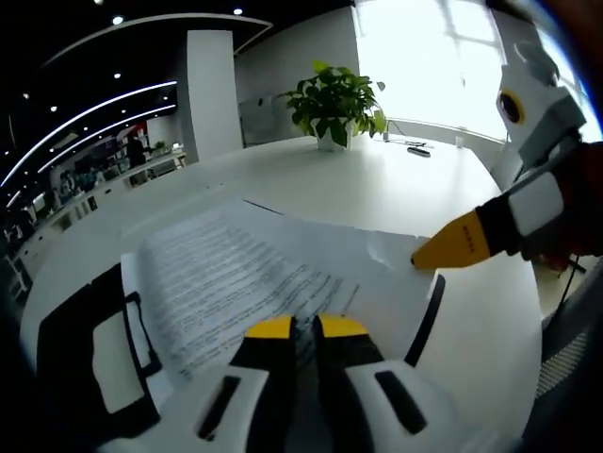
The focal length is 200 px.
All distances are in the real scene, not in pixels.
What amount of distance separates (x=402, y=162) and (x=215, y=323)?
1.940 feet

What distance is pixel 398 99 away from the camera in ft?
5.425

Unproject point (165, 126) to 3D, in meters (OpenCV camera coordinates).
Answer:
(-4.509, -3.238, 4.691)

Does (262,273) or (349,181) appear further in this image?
(349,181)

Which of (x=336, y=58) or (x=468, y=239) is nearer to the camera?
(x=468, y=239)

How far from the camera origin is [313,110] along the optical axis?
61.0 cm

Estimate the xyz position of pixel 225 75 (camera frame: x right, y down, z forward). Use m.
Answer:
(-1.111, -2.132, 2.055)

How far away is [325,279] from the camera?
147 millimetres

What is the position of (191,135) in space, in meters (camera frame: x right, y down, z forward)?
(-1.509, -1.225, 2.161)

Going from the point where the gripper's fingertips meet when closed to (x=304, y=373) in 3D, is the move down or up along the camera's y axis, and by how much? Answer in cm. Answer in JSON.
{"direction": "down", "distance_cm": 2.1}

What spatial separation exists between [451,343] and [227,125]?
303.6 centimetres

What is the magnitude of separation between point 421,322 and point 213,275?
0.173 m

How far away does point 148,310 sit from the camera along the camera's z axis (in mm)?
119

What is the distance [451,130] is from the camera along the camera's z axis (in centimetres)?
141.8

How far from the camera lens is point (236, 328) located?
0.113 meters

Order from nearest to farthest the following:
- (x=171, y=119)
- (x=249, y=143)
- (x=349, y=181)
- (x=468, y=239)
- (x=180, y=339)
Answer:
(x=468, y=239)
(x=180, y=339)
(x=349, y=181)
(x=249, y=143)
(x=171, y=119)

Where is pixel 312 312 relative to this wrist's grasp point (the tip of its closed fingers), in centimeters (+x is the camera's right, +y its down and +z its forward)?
(0.2, -0.2, 0.7)

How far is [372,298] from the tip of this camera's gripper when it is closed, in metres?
0.044

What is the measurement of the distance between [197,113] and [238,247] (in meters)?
2.705

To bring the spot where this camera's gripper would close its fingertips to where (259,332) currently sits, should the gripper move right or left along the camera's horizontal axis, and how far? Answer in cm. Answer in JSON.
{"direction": "left", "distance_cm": 2.5}

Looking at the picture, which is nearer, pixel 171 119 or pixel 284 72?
pixel 284 72

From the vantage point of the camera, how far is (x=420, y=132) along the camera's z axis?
1.662 metres

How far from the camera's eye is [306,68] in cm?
210.4

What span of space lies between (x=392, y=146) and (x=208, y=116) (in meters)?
2.443

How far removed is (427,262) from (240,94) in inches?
159.01

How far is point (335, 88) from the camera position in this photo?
1.842ft

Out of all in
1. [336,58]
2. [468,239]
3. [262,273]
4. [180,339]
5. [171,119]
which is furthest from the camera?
[171,119]
